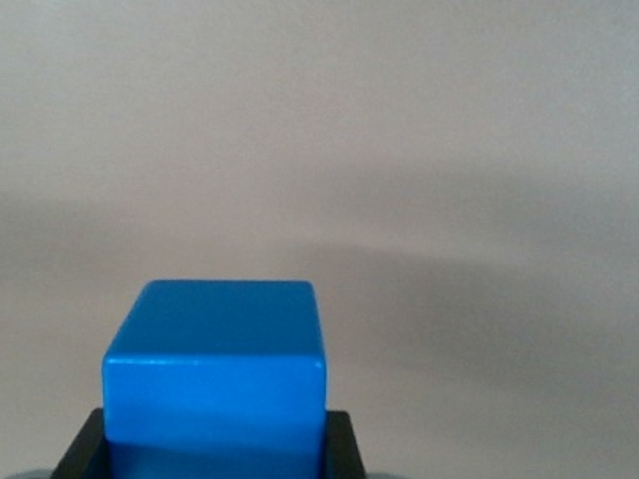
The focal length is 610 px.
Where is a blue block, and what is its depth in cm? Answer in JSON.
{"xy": [214, 362], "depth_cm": 12.7}
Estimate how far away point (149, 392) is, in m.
0.128
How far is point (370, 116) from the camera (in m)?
0.330
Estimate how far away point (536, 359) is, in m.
0.358
